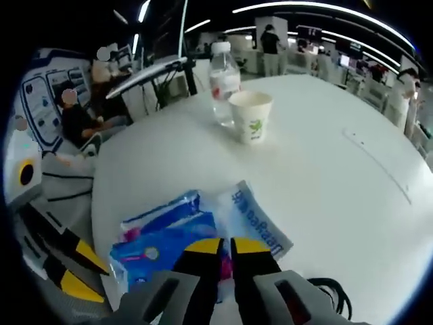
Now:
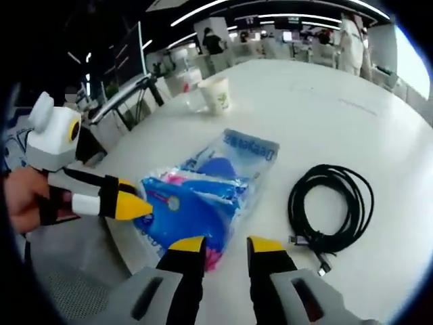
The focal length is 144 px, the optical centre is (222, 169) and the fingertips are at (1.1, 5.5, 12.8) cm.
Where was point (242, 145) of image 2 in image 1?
[251, 219]
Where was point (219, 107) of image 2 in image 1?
[248, 136]
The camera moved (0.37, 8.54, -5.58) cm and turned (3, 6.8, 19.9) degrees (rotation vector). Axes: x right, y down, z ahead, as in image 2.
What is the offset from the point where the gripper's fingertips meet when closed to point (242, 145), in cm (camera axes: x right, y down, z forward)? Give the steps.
Match in image 1: (251, 219)
Lens distortion: small
Corrected for the turn = (251, 219) rotated by (-3, -6.8, -19.9) degrees = (251, 216)
Disparity in y = 216 - 145 = 71 px
Pixels from centre = 216 - 169 = 47 px
Depth = (focal length · move down - pixels from centre · move ahead) / disparity = (144 · 8.54 - 47 · (-5.58)) / 71 = (1229.76 - (-262.26)) / 71 = 1492.02 / 71 = 21.0 cm
Right of the camera = (x - centre x) · depth / focal length = (242 - 222) · 21.0 / 144 = 2.9 cm
Down from the camera = (y - centre y) · depth / focal length = (145 - 169) · 21.0 / 144 = -3.5 cm
Offset = (right, down, depth) - fingertips = (2.9, -3.5, 21.0) - (1.1, 5.5, 12.8) = (1.8, -9.0, 8.2) cm
If I closed now, would that point be between the fingertips? no
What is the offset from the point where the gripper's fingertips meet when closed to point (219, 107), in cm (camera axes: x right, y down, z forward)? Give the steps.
Match in image 1: (248, 136)
Lens distortion: too large to triangulate
Depth by eye ≈ 29.7 cm
Right of the camera ≈ -0.7 cm
Down from the camera ≈ -13.6 cm
Offset = (right, down, depth) - fingertips = (-0.7, -13.6, 29.7) - (1.1, 5.5, 12.8) = (-1.8, -19.1, 16.9) cm
If I closed now, would that point be between the fingertips? no
